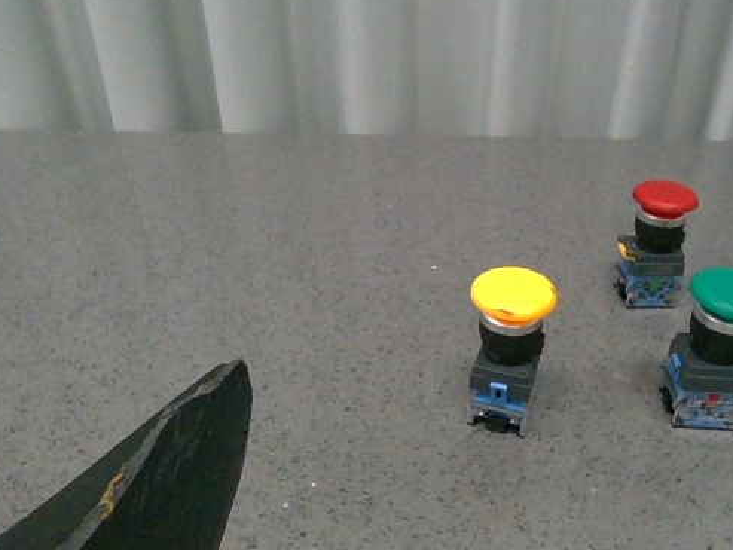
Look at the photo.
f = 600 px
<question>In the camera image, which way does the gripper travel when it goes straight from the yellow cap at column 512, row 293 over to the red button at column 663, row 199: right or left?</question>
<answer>right</answer>
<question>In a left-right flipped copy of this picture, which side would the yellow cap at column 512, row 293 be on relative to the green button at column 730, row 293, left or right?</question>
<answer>right</answer>
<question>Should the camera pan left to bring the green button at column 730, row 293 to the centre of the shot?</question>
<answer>no</answer>
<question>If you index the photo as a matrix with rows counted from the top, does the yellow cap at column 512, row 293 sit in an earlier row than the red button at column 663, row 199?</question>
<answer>no</answer>
